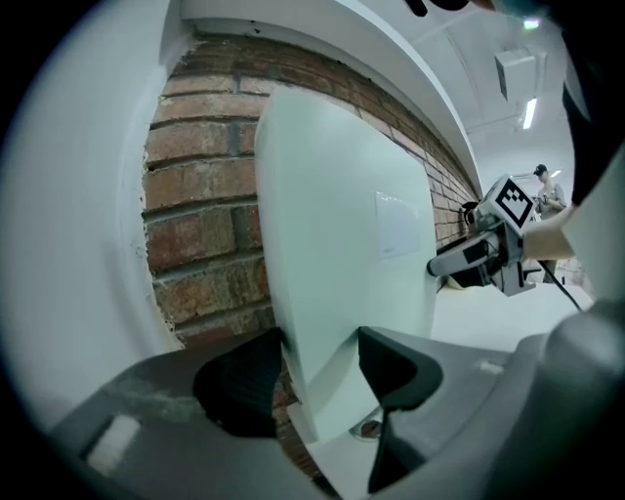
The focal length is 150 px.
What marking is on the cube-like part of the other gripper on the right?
It has a black and white square marker pattern, like a printed tag.
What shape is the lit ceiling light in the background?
A long, thin bar
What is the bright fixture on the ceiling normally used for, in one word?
Lighting
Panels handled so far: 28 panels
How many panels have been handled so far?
So far, 28 panels have been handled.
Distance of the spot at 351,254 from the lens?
0.092 m
